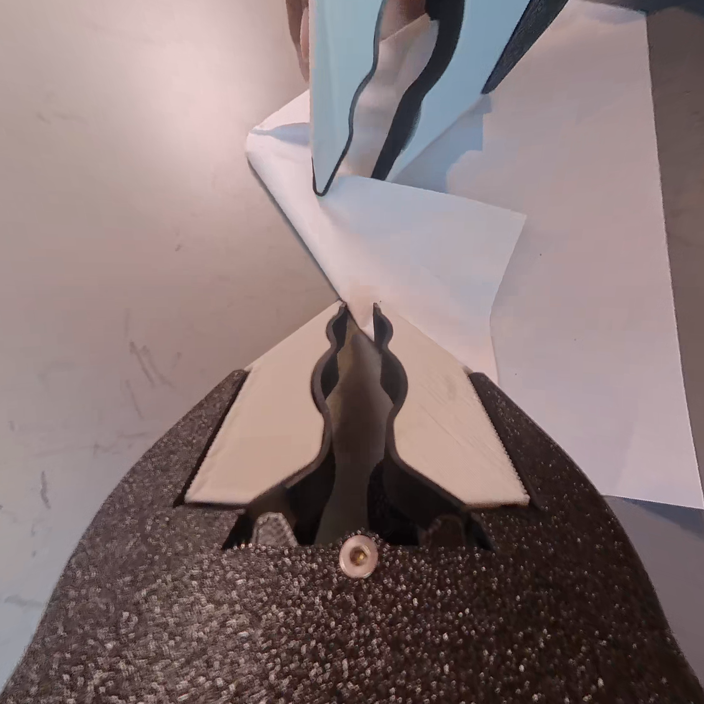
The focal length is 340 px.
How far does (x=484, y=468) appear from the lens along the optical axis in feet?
0.23

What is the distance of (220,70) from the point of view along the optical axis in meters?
0.18

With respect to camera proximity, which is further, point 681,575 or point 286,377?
point 681,575

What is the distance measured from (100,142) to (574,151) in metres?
0.24

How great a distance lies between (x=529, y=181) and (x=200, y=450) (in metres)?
0.19

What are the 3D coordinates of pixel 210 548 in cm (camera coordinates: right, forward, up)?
(-2.3, 5.8, -3.3)

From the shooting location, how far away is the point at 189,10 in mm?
182

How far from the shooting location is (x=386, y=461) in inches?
3.09

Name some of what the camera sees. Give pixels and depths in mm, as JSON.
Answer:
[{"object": "white paper sheet", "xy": [593, 289], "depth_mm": 160}, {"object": "grey table", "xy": [94, 202], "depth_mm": 160}]

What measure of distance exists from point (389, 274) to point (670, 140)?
181 millimetres

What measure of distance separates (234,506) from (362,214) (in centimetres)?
14.1

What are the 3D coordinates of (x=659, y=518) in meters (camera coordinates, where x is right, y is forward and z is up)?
(0.134, 0.142, -0.072)

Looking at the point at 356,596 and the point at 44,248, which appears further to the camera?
the point at 44,248

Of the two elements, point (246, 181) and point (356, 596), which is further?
point (246, 181)

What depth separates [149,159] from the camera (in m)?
0.17

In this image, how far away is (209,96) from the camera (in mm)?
173

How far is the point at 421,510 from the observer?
72mm

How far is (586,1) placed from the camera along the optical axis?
19.4 centimetres
